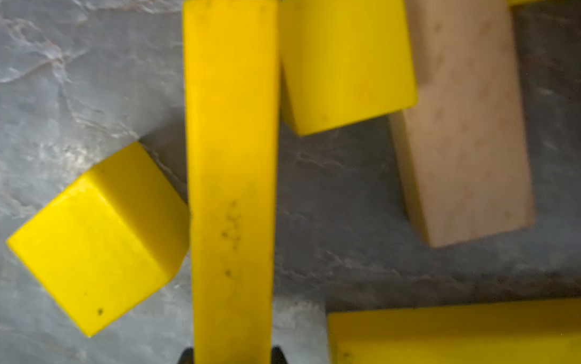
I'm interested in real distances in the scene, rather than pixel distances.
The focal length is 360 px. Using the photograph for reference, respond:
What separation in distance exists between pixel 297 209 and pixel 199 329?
0.05 meters

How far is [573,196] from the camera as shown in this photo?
0.366ft

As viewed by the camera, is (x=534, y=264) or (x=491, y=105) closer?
(x=491, y=105)

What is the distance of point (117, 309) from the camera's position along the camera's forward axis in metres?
0.08

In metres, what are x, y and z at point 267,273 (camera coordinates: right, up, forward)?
(-0.005, -0.016, 0.069)

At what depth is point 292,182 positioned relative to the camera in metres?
0.10

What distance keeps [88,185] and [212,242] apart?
0.104 ft

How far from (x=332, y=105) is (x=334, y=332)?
0.06 metres

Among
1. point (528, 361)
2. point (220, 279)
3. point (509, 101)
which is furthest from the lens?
point (528, 361)

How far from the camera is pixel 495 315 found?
113 mm

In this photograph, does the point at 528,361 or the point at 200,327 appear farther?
the point at 528,361

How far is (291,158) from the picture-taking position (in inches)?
4.01

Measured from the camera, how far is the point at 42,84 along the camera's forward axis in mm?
92

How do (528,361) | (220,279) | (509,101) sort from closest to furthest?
(220,279)
(509,101)
(528,361)

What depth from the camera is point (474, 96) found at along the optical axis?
0.09 meters

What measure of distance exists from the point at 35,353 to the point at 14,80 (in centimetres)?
9.1

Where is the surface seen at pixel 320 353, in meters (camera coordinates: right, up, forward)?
(0.008, -0.051, 0.121)

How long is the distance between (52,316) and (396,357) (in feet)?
0.36

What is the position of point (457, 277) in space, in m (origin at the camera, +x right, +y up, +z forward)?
(0.047, -0.026, 0.117)

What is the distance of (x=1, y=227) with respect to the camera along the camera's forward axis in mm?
103

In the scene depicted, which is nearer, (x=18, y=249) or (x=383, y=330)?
(x=18, y=249)

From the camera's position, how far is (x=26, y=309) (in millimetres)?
112
